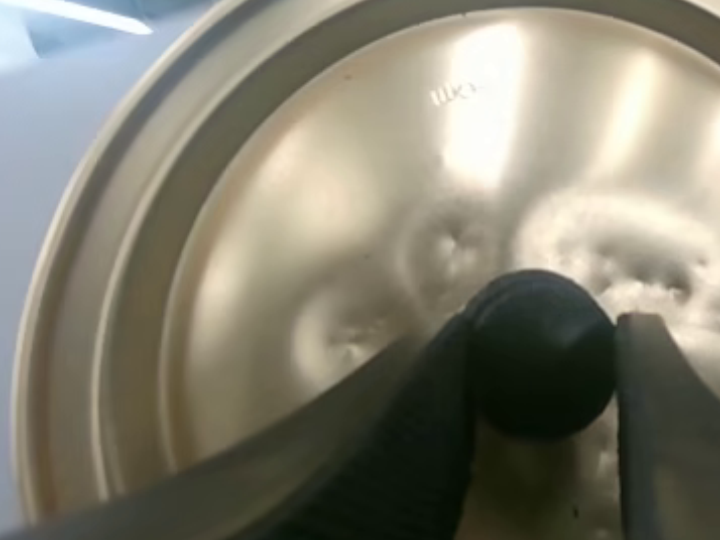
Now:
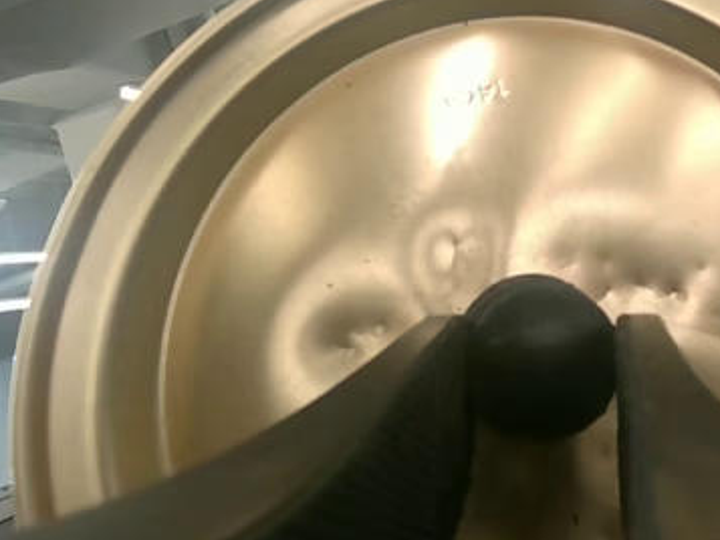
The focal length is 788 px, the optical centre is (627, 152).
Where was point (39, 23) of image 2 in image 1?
out of view
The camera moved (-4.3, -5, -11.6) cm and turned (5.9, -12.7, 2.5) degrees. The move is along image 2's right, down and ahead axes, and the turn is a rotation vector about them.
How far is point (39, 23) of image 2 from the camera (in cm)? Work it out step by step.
In image 1: out of view, so can't triangulate
Depth by eye ≈ 248.6 cm
